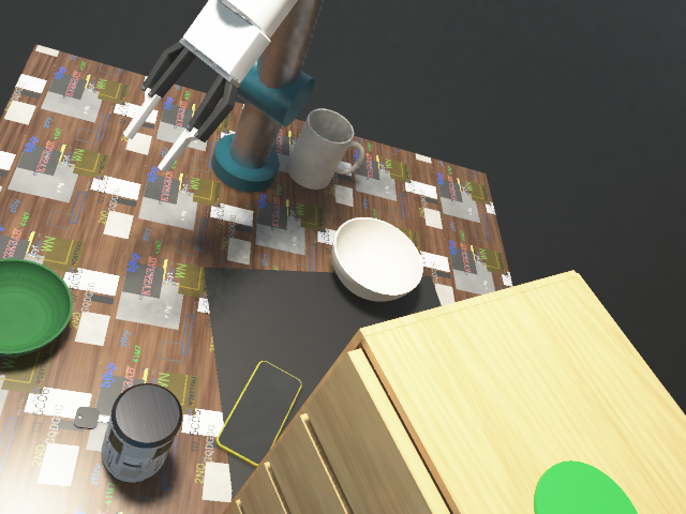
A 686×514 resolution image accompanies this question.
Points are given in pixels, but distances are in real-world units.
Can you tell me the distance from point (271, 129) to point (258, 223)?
0.506 feet

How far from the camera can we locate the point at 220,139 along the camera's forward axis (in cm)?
111.5

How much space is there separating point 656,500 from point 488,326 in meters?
0.170

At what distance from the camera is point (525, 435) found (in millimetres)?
465

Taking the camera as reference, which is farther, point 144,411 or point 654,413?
point 144,411

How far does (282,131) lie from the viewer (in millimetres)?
1242

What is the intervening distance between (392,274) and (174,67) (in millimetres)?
521

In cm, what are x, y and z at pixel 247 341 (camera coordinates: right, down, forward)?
(-13.6, 11.9, 93.2)

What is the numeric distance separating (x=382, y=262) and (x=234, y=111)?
403 millimetres

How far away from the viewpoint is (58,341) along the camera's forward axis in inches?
32.65

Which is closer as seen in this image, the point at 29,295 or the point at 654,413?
the point at 654,413

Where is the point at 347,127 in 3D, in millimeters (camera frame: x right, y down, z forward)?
(8, -225, 1146)

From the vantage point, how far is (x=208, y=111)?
0.705 metres

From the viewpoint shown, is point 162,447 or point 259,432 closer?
point 162,447

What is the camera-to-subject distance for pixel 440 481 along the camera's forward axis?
421 mm

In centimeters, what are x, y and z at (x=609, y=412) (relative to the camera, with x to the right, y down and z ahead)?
(20.6, 12.1, 50.9)

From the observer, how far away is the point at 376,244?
43.83 inches

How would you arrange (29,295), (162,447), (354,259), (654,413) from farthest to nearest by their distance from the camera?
(354,259), (29,295), (162,447), (654,413)

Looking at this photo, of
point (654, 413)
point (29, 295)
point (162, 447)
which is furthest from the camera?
point (29, 295)

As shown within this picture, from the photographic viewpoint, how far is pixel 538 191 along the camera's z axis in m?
2.571

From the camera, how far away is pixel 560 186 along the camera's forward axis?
8.686 feet

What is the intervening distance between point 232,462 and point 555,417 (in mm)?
464

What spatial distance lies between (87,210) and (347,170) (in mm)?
451
